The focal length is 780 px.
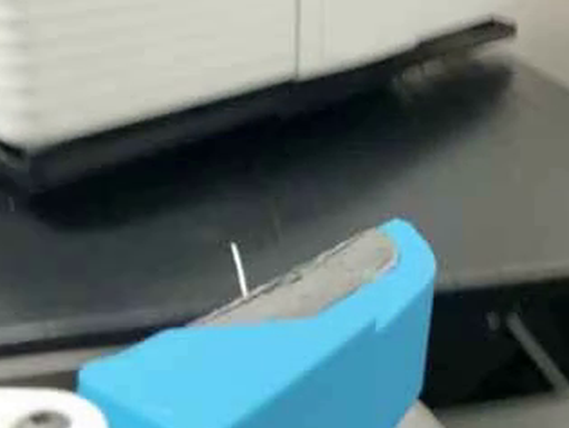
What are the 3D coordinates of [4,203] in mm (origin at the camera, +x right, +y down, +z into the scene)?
(-110, -5, 314)

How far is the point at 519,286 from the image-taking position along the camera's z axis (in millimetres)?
259

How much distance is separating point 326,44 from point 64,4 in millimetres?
123

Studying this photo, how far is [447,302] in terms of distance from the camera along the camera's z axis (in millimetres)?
257

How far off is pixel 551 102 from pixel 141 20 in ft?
0.747

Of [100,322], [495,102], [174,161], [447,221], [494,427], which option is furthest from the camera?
[495,102]

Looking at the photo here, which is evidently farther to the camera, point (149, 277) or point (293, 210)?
point (293, 210)

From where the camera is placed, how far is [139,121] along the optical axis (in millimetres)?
295

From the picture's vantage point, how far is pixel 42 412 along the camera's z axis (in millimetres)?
73

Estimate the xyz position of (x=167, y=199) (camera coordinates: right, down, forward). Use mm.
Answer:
(-47, -6, 313)

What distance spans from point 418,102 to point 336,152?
0.076 metres

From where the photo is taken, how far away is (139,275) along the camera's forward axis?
26.6 centimetres

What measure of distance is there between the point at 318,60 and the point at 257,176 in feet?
0.188

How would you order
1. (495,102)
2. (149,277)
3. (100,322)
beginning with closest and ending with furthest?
1. (100,322)
2. (149,277)
3. (495,102)

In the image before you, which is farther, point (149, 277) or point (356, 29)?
point (356, 29)

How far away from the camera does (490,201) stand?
0.998 ft

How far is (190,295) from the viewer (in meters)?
0.254

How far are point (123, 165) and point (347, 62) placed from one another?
10.9cm

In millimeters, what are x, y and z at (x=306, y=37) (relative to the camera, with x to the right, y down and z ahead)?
(9, -75, 326)

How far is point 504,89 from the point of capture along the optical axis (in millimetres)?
418

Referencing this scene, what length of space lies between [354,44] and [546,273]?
141mm

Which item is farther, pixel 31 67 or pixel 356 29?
pixel 356 29

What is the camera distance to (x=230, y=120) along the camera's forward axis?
325mm
